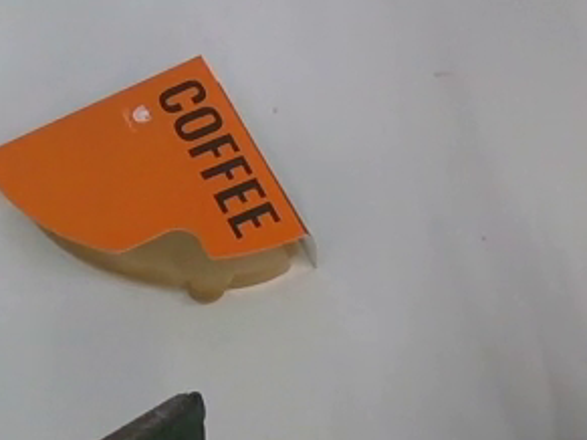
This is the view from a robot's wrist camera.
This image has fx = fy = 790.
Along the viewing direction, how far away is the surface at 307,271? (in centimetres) 45.7 cm
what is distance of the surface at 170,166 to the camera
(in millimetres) 427 mm
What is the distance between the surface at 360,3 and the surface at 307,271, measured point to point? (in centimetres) 19.0 cm
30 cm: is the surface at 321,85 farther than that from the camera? yes
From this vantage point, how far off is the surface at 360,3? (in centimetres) 53.3 cm
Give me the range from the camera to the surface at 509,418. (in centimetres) 41.0 cm
